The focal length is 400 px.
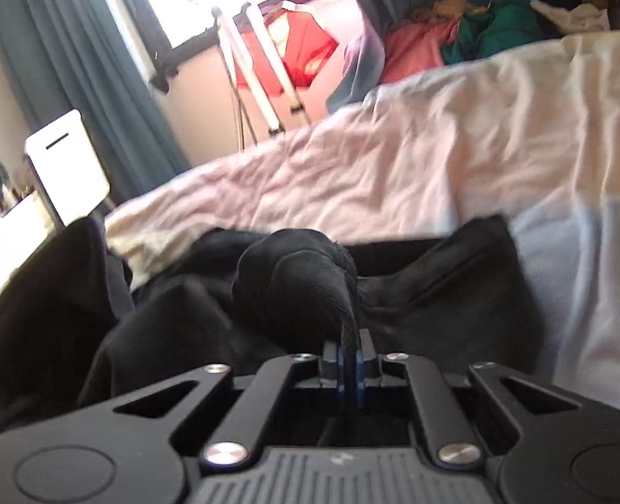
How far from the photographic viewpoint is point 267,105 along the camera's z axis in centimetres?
115.0

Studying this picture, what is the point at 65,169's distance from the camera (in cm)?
123.1

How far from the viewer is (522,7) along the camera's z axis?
900 mm

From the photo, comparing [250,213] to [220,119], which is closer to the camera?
[250,213]

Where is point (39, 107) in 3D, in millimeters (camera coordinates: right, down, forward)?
(-1439, -737, 1657)

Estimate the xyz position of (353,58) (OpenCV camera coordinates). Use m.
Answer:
(0.135, -0.653, 1.241)

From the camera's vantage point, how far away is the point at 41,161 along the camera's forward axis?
1111mm

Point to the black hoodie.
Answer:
[293, 282]

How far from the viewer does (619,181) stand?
259 millimetres

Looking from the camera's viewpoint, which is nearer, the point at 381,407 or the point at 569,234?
the point at 381,407

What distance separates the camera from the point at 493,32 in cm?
94.8

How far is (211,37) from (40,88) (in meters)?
0.96

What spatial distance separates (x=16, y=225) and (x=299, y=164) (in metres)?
1.27

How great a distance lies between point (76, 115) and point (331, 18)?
3.512 feet

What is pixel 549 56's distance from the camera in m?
0.47

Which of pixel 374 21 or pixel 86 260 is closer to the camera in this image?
pixel 86 260

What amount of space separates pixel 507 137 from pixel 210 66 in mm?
1552

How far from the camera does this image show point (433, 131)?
445mm

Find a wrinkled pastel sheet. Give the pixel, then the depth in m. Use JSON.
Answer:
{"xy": [580, 179], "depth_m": 0.281}
